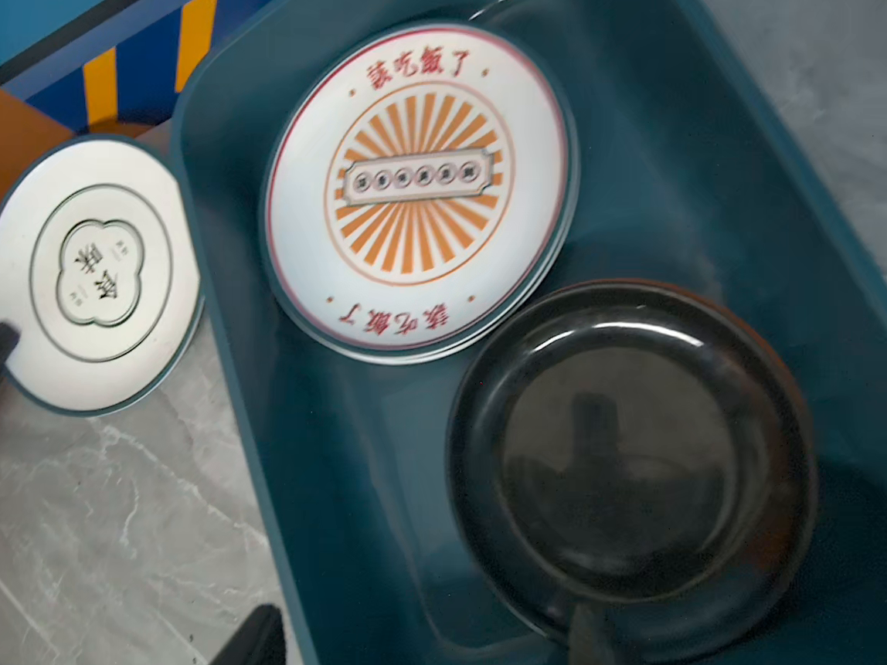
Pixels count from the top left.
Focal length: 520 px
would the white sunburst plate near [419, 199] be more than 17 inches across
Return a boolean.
false
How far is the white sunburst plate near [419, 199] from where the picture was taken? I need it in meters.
~0.291 meters
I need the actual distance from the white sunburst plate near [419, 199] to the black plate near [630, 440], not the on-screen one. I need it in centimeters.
~16.1 centimeters
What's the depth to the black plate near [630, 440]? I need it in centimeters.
~23.5 centimeters
